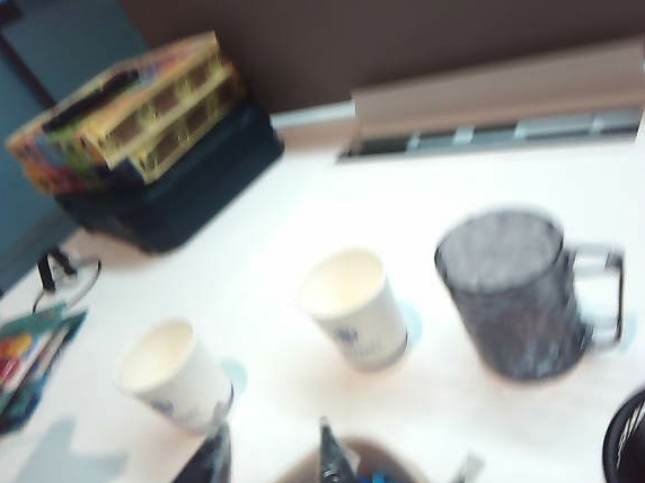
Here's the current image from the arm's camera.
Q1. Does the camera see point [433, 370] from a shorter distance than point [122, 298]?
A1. Yep.

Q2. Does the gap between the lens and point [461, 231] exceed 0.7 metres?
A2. Nope.

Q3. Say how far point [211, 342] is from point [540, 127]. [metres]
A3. 0.427

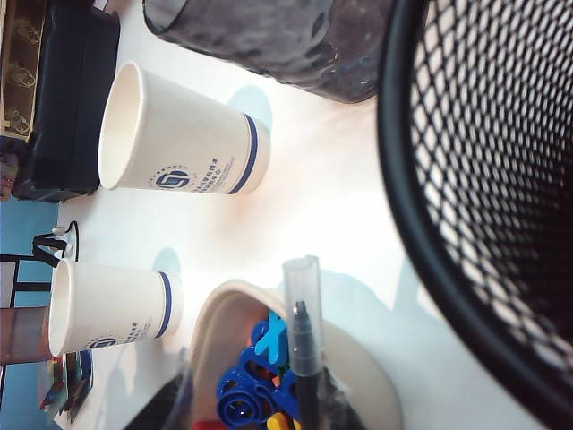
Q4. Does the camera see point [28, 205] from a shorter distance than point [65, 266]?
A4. Nope.

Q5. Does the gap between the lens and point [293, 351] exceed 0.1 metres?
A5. Yep.

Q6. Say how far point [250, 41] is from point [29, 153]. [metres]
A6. 0.549

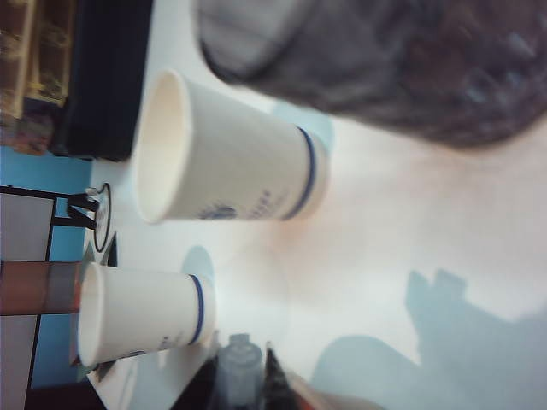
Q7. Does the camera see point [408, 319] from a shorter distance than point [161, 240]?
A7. Yep.

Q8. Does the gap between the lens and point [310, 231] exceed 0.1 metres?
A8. Yep.

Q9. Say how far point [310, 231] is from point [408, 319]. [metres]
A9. 0.075

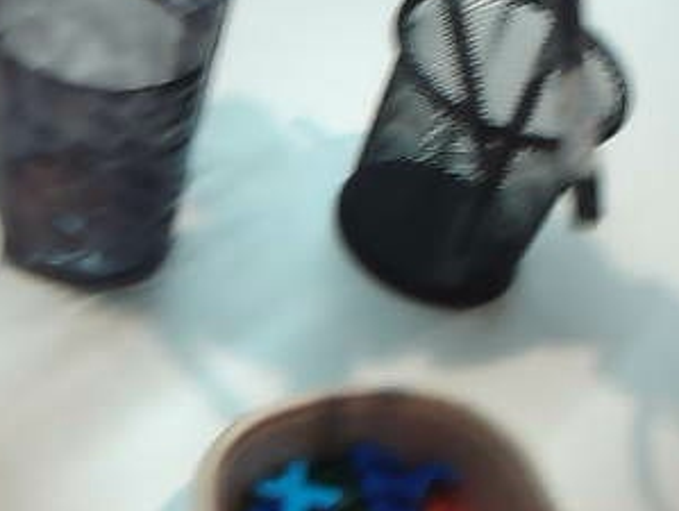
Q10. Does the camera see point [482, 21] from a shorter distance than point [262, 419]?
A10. Nope.

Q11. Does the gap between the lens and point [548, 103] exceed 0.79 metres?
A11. Nope.

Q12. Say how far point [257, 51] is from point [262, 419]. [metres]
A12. 0.245

